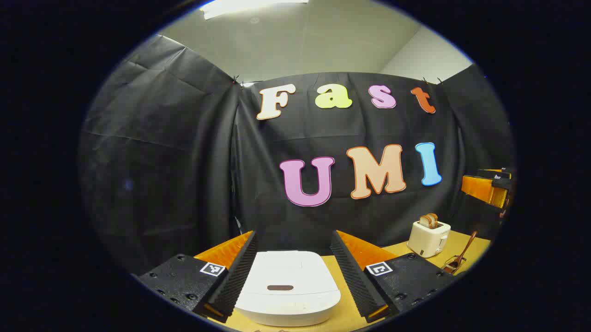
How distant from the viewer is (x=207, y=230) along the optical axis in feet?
1.837

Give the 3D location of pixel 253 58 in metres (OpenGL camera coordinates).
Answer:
(-0.475, 1.434, -1.222)

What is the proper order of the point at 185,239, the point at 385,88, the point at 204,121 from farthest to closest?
1. the point at 385,88
2. the point at 204,121
3. the point at 185,239

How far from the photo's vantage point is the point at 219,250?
100 mm

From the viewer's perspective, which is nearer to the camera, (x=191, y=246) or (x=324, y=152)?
(x=191, y=246)

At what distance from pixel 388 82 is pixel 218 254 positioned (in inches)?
47.98

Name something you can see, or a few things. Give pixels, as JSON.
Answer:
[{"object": "wooden spoon", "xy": [463, 251]}, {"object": "toaster", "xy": [428, 237]}, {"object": "dark oblong release button", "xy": [280, 288]}, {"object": "chopstick holder", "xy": [452, 265]}]

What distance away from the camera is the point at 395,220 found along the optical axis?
62.3 cm

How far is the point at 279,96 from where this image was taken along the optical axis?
91.6 cm

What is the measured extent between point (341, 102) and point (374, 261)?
35.39 inches

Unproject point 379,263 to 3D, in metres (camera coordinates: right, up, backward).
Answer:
(0.058, -0.075, -0.067)

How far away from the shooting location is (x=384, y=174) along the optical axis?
666 millimetres

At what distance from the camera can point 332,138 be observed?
76.1 centimetres

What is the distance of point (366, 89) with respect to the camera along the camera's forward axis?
2.460 feet

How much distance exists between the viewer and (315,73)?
872mm

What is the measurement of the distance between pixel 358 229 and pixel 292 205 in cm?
38.8

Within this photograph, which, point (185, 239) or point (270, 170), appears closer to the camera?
point (185, 239)

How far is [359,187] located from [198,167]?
0.787 meters
